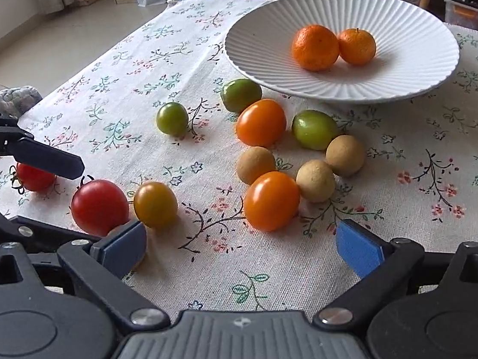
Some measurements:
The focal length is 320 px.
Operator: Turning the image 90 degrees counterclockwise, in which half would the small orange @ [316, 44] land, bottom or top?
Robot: Top.
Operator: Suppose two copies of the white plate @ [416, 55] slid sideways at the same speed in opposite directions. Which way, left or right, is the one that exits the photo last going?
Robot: Left.
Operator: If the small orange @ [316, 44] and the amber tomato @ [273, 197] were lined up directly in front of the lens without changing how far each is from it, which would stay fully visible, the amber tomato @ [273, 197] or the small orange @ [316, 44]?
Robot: The amber tomato.
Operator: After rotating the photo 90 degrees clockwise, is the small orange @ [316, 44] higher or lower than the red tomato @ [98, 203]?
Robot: Lower.
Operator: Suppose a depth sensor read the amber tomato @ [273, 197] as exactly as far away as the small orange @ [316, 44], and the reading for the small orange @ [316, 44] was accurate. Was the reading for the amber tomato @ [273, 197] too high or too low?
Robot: Too high.
